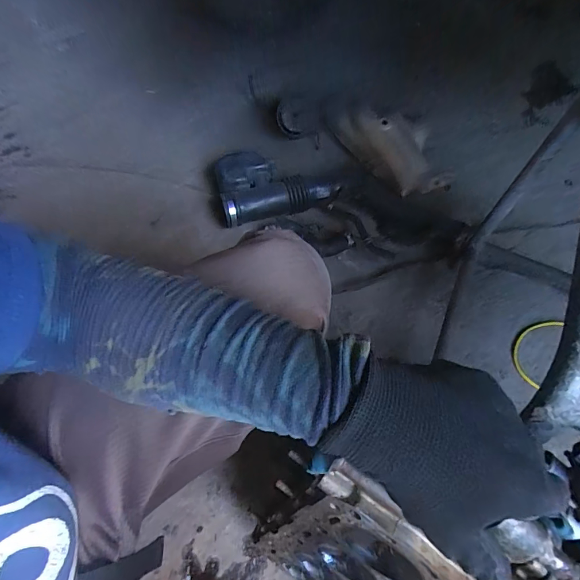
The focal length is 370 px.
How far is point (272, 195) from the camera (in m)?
0.849
